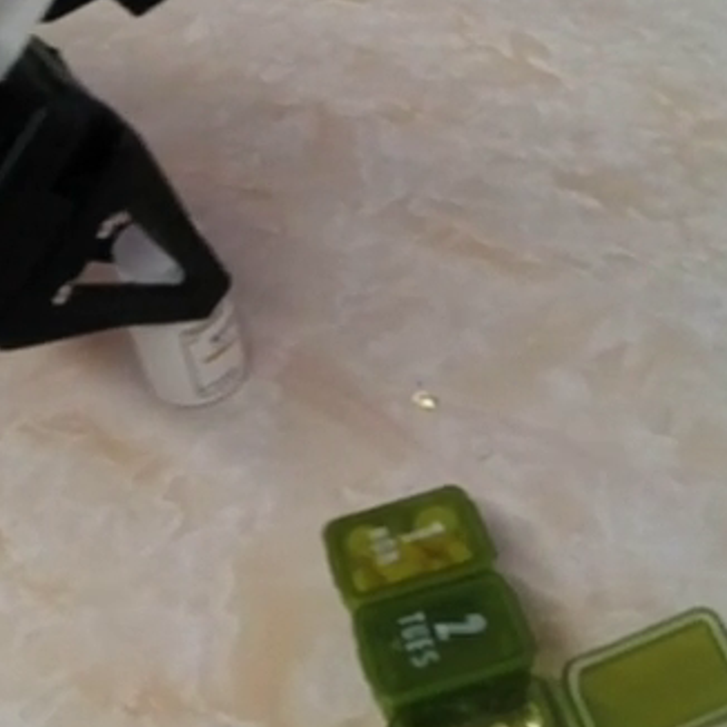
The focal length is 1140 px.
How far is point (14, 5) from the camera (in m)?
0.266
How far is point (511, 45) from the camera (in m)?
0.489
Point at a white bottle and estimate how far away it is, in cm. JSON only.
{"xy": [195, 362], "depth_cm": 35.7}
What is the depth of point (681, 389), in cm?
33.6
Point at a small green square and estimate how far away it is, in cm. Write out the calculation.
Pixel: (406, 543)
Endpoints: (333, 566), (483, 523)
Size in the image = sqrt((483 - 333)**2 + (566 - 523)**2) = 156 px
True size ~ 4.1 cm
Distance = focal length * true size / size in the image = 1140 * 4.1 / 156 = 30.0 cm
